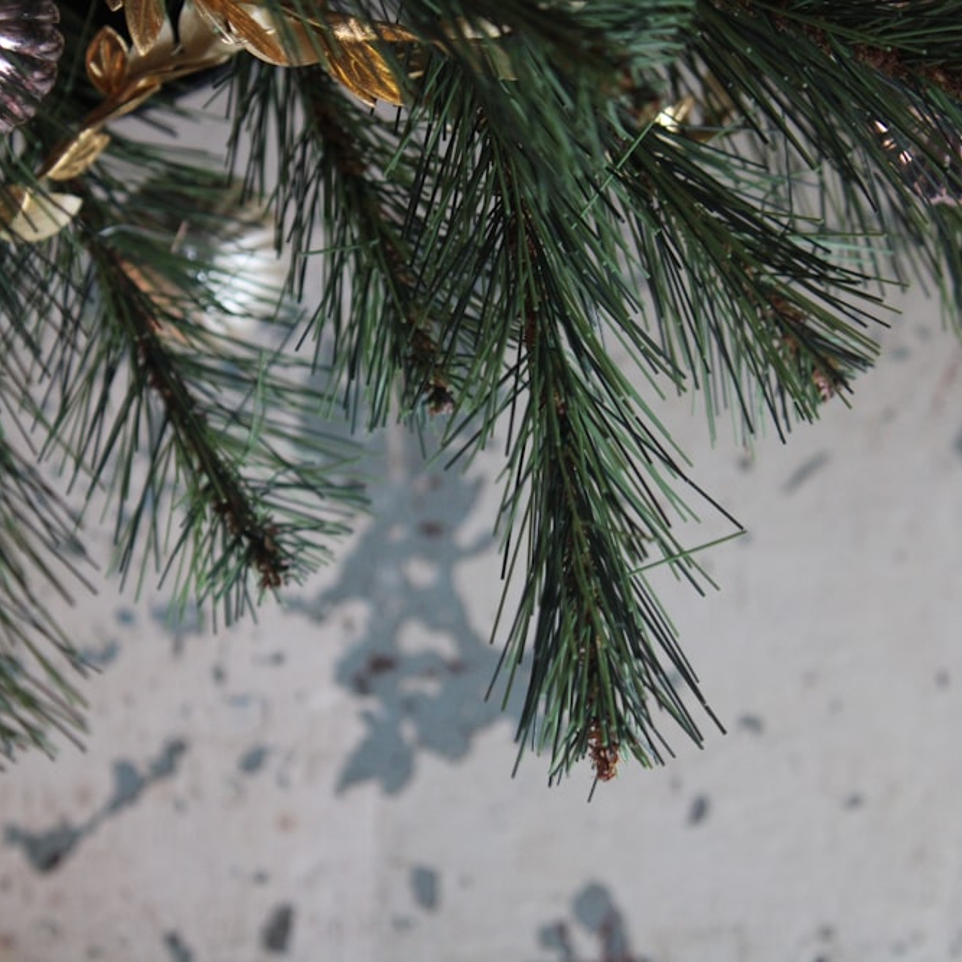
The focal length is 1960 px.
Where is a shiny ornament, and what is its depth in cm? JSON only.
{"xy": [958, 163], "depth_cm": 50.0}
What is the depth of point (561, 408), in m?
0.499
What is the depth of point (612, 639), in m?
0.495
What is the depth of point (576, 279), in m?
0.501
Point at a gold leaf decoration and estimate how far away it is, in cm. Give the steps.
Location: (365, 58)
Edge pixels: (332, 15), (400, 104)
Size in pixels = √((400 - 332)² + (104 - 15)²) = 112 px
Real size ≈ 2.7 cm
Distance = focal length × real size / size in pixels = 1960 × 2.7 / 112 = 47.2 cm
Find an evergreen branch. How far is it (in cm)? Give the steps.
Location: (576, 446)
Edge pixels: (541, 71), (610, 775)
Size in pixels = √((610 - 541)² + (775 - 71)²) = 707 px
Real size ≈ 18.1 cm
Distance = focal length × real size / size in pixels = 1960 × 18.1 / 707 = 50.2 cm
